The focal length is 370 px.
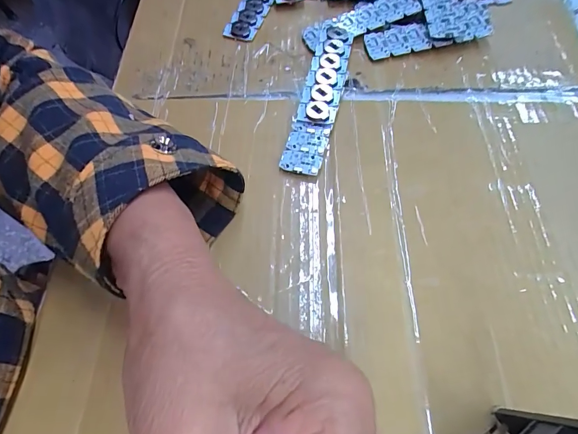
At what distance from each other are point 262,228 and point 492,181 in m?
0.165

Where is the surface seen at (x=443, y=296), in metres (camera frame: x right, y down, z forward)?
(0.093, 0.048, 0.223)

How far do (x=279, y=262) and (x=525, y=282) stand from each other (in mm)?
151

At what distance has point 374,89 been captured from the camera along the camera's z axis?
0.996ft

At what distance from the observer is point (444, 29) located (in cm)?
31.1

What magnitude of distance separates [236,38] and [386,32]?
0.135 m

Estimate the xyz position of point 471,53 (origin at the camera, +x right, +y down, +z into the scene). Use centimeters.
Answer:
(15.7, -14.1, 31.8)

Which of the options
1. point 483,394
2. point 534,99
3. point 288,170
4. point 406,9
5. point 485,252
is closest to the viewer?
point 483,394

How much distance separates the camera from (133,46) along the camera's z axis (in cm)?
36.1

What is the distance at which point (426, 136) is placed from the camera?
282 mm

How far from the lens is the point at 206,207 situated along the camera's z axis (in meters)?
0.257

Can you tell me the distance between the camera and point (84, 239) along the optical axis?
16.9cm

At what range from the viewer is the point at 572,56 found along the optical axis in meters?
0.315

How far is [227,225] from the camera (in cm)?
25.3

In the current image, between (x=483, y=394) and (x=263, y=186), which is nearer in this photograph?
(x=483, y=394)

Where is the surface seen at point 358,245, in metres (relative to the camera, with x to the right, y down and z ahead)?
(0.045, 0.019, 0.241)

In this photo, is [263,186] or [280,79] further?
[280,79]

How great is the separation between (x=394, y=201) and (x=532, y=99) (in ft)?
0.500

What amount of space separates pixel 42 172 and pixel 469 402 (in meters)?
0.255

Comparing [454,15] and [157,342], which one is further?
[454,15]

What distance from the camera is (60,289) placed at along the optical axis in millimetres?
236

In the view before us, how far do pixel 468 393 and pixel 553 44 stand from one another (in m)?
0.307

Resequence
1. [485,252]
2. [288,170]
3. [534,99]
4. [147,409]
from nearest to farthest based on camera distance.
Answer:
[147,409]
[485,252]
[288,170]
[534,99]
